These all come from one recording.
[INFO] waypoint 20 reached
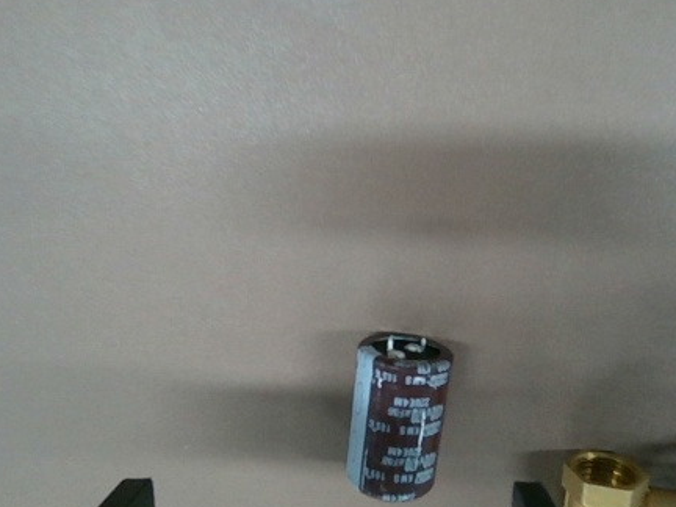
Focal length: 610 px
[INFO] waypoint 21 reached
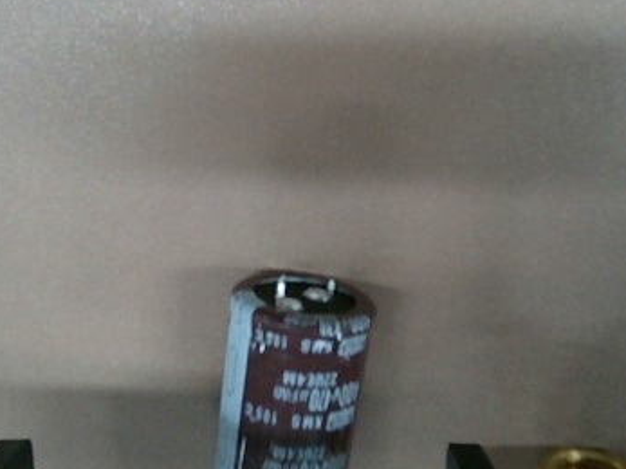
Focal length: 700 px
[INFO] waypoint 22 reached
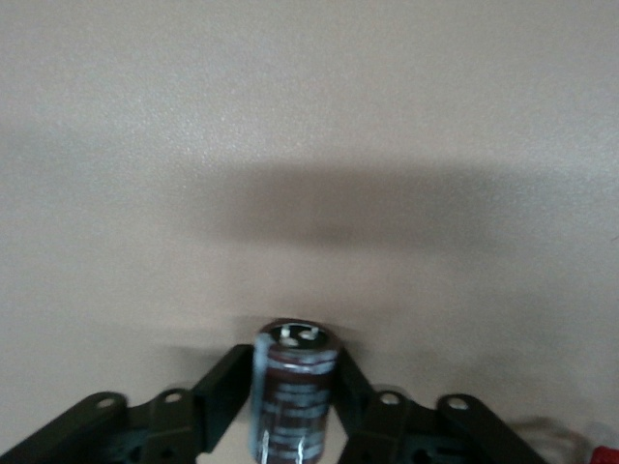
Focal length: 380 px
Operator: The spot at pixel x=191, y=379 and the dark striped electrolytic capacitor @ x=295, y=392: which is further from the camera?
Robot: My answer is the spot at pixel x=191, y=379.
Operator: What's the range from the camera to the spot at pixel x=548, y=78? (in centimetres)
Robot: The depth is 13.2 cm.
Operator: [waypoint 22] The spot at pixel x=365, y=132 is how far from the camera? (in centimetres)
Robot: That's 13.7 cm.
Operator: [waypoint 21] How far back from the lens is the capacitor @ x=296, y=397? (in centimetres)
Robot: It's about 13.8 cm away.
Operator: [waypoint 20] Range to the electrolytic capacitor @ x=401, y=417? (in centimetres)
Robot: Depth: 17.9 cm.
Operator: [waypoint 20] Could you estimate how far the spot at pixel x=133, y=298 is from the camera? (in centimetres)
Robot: I'd estimate 21.2 cm.
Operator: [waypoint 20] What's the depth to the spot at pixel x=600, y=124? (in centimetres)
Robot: Maybe 18.5 cm.
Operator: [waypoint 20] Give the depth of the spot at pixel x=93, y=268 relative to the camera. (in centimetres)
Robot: The spot at pixel x=93, y=268 sits about 21.1 cm away.
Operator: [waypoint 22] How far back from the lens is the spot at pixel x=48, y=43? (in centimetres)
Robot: Approximately 13.6 cm.
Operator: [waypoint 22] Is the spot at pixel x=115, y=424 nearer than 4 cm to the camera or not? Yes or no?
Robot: no
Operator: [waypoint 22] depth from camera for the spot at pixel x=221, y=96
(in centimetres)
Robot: 13.7 cm, roughly.
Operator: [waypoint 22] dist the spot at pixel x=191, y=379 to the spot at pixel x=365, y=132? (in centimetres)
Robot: Just about 12.2 cm.
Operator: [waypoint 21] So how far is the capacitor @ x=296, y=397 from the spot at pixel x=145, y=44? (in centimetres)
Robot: Approximately 8.1 cm.
